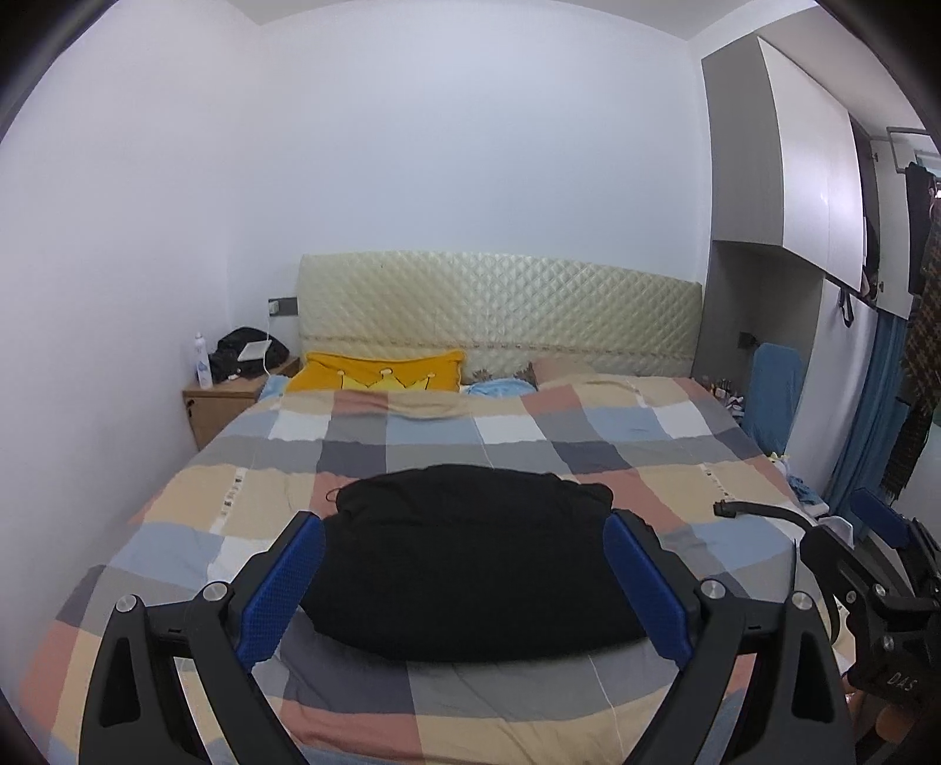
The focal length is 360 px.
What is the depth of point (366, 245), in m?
1.38
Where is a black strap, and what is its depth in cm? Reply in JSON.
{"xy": [758, 509], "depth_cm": 67.7}
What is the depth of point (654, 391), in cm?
119.0
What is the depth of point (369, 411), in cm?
109.9
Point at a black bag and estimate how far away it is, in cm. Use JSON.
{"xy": [230, 347], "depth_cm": 141.8}
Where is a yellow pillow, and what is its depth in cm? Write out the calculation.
Pixel: (376, 374)
Edges: (298, 371), (461, 370)
Size in the image = √((461 - 298)² + (371 - 370)²) = 163 px
True size ≈ 61.4 cm
Distance from the camera = focal length × true size / size in the image = 360 × 61.4 / 163 = 135.6 cm
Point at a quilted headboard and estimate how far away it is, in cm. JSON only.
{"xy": [500, 318], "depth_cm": 139.6}
